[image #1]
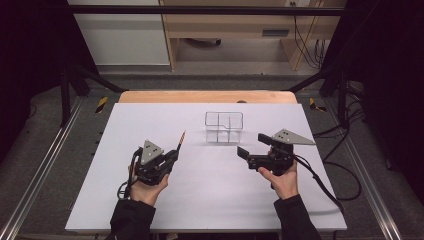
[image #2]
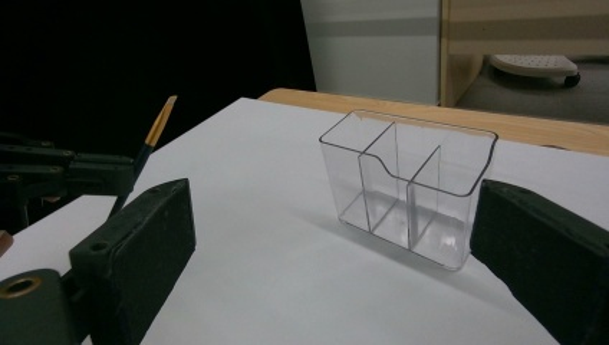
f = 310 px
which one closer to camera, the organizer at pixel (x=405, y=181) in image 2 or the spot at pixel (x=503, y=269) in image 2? the spot at pixel (x=503, y=269) in image 2
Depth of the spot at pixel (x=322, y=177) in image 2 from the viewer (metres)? 0.398 m
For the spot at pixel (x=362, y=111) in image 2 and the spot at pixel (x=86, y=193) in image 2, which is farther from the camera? the spot at pixel (x=362, y=111) in image 2
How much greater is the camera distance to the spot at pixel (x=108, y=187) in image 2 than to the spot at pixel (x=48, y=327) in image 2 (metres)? 0.183 m
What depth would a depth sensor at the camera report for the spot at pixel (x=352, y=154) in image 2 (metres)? 0.252 m
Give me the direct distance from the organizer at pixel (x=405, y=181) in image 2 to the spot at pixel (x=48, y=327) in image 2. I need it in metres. 0.217 m
